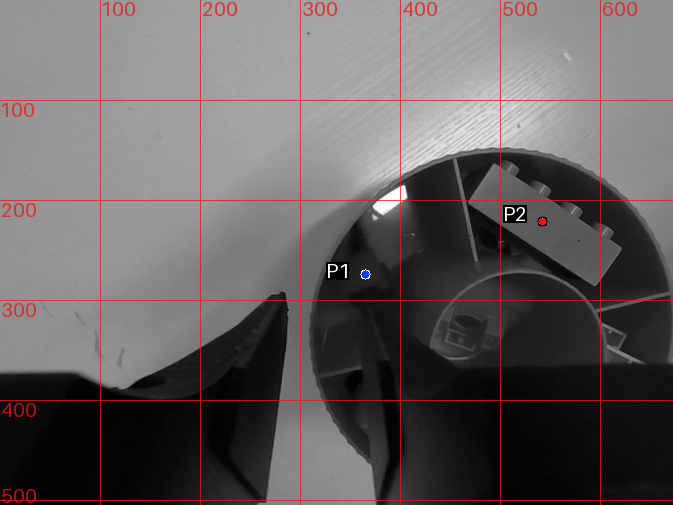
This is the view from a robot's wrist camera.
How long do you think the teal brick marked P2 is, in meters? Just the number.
0.063
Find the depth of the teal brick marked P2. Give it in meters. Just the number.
0.164
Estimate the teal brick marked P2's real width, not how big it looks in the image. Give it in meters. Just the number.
0.023
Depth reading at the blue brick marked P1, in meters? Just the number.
0.176
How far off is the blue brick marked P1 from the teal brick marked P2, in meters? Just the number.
0.074
